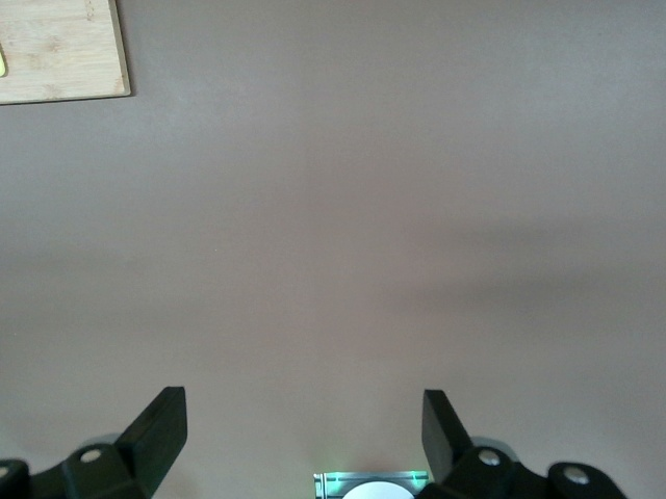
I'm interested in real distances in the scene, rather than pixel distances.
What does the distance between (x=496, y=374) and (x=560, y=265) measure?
0.639 feet

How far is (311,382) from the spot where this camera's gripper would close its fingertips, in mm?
501

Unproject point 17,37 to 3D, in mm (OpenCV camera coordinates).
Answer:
(-408, -273, 513)

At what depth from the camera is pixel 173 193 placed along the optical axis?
0.57 metres

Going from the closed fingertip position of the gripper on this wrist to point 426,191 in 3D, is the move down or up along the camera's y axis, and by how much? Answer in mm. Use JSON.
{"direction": "up", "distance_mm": 142}

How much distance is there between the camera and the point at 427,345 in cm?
62.1

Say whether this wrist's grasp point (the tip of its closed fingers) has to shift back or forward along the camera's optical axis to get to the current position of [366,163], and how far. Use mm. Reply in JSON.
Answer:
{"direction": "forward", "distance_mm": 388}

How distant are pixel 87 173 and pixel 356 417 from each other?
549 millimetres

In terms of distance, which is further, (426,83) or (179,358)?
(179,358)

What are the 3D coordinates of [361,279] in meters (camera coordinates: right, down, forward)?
(0.038, 0.041, 0.595)

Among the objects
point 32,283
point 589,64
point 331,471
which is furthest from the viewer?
point 331,471

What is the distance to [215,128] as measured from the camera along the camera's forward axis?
54.4 centimetres

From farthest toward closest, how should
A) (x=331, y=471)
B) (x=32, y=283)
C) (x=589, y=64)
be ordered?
(x=331, y=471) → (x=32, y=283) → (x=589, y=64)

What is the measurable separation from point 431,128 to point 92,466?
525 mm

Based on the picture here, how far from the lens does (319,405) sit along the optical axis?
652mm

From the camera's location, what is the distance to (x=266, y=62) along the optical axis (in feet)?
1.71

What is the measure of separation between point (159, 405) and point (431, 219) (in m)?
0.49

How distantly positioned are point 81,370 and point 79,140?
0.36 meters

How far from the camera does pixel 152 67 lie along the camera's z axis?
1.724ft

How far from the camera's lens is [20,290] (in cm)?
61.0

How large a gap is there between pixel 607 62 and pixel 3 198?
0.85 metres

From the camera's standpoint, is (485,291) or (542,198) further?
(485,291)

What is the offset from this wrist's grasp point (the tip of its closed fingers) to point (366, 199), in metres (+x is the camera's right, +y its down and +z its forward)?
(0.054, -0.133, 0.401)

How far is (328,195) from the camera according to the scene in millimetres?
565

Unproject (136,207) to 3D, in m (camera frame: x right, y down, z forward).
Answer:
(-0.285, -0.063, 0.574)

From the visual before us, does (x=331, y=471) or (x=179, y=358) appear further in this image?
(x=331, y=471)

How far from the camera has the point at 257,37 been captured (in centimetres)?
51.4
